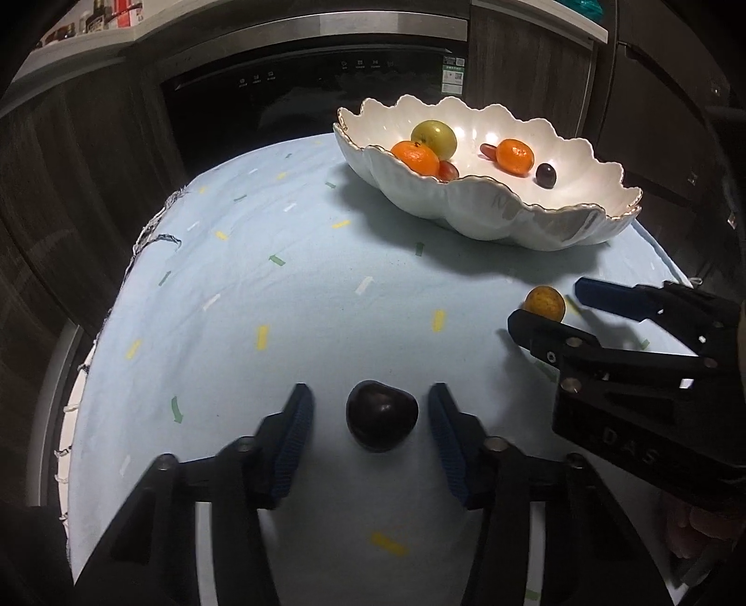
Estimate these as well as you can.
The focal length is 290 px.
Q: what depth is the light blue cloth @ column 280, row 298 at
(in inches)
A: About 6.4 inches.
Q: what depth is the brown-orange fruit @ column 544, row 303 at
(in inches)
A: About 5.3 inches.
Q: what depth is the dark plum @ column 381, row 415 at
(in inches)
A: About 4.0 inches.
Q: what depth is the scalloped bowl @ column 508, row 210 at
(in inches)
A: About 5.0 inches.
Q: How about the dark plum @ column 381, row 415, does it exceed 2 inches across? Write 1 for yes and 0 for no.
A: 0
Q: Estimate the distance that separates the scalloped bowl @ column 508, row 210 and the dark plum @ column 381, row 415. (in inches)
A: About 4.6 inches.
